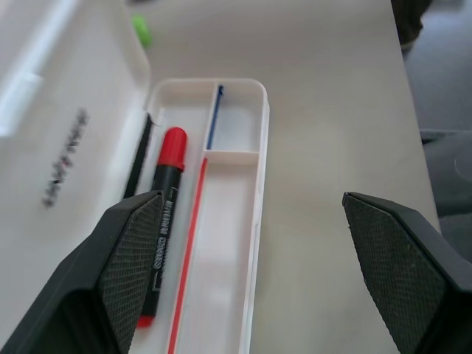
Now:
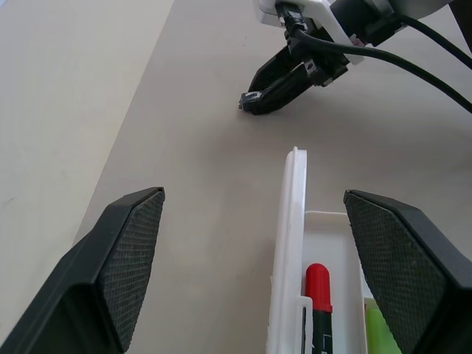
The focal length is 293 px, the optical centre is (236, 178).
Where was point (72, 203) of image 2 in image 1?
out of view
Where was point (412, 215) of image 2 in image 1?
on the gripper
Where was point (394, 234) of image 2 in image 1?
on the gripper
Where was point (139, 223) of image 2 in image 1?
on the gripper
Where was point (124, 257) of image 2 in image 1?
on the gripper
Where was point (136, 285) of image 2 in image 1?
on the gripper
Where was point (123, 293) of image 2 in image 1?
on the gripper
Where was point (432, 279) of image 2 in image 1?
on the gripper
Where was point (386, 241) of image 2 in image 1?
on the gripper
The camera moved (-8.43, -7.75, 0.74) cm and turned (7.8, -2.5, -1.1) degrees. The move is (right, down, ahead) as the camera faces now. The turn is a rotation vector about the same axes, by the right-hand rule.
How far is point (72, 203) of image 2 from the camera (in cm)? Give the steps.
Same point in image 1: out of view, so can't triangulate
Depth by eye ≈ 29.5 cm
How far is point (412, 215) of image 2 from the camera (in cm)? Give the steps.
Same point in image 1: it moves with the camera, so can't triangulate
Depth by eye ≈ 7.2 cm
